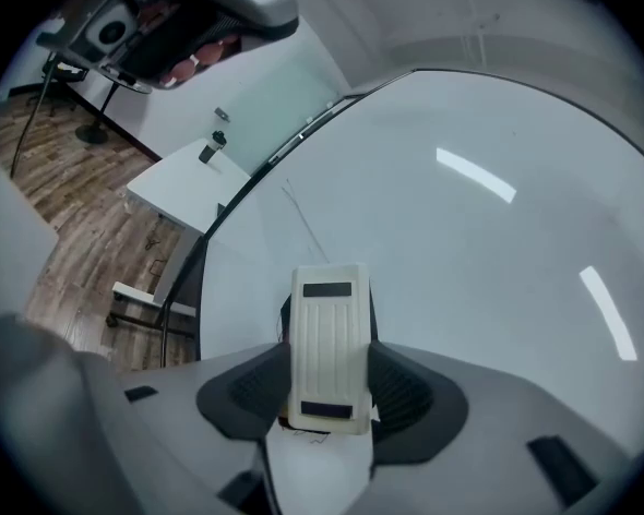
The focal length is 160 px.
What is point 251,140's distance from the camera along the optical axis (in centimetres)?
165.8

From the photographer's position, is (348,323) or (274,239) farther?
(274,239)

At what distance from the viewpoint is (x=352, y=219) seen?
0.608ft

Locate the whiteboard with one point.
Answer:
(489, 249)

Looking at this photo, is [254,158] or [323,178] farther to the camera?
[254,158]

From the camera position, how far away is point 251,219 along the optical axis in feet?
1.124

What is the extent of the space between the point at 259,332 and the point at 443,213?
245 mm

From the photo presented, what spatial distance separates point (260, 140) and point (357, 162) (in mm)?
2091

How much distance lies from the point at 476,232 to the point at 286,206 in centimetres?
26.7

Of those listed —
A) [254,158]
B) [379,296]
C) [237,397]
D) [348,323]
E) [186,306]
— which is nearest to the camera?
[237,397]

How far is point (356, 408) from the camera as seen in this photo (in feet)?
0.239

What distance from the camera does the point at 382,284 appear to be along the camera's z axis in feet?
0.446

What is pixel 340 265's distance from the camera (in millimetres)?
107

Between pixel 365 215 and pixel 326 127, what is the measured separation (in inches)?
13.58

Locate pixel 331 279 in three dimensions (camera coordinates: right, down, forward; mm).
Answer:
(6, 14, 105)

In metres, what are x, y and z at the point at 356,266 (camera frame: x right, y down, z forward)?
(0.022, 0.006, 0.104)

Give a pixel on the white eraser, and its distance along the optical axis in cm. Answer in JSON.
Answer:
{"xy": [328, 325], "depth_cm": 9.6}

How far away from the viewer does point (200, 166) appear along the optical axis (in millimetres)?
760

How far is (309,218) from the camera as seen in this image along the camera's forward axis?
22.9 centimetres
